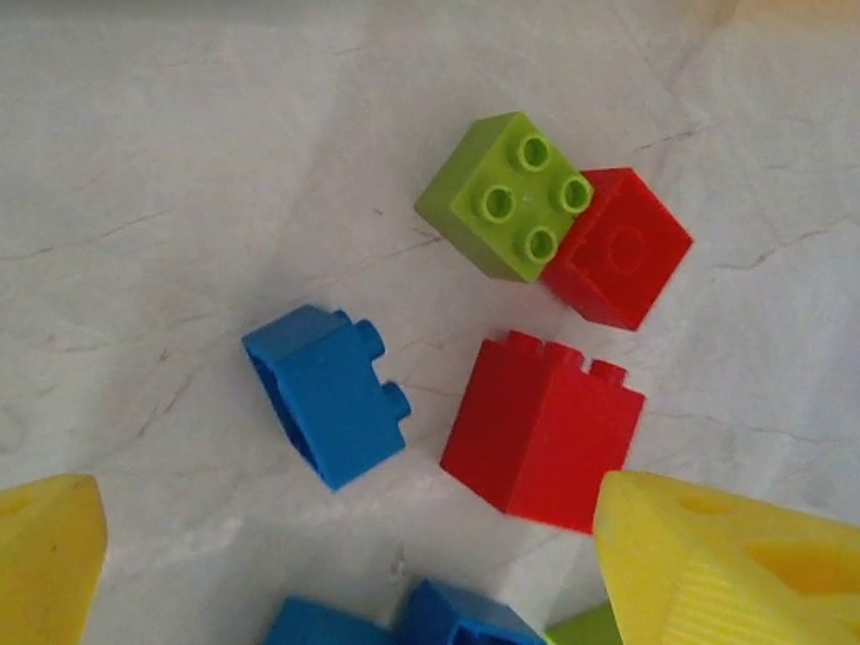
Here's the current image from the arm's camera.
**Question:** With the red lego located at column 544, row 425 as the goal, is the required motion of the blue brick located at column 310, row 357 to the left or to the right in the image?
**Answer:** right

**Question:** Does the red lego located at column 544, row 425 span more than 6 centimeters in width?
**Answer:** no

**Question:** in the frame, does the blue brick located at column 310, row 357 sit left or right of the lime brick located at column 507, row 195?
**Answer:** left

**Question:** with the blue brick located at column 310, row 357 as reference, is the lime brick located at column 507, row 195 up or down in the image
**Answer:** up

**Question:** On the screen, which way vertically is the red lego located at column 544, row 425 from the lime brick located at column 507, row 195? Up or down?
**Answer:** down

